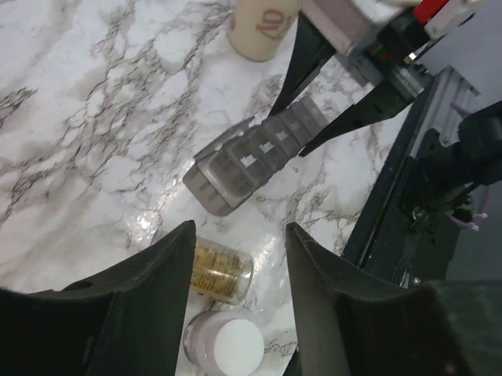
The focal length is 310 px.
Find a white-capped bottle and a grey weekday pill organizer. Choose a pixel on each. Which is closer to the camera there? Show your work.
White-capped bottle: pixel (260, 23), depth ≈ 38.1 cm
Grey weekday pill organizer: pixel (248, 153), depth ≈ 22.3 cm
Comparison: 22.3 < 38.1
Closer to the camera: grey weekday pill organizer
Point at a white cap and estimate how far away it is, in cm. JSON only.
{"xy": [239, 348], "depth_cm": 21.6}
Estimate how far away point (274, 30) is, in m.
0.388
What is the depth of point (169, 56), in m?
0.388
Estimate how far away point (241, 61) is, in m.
0.432
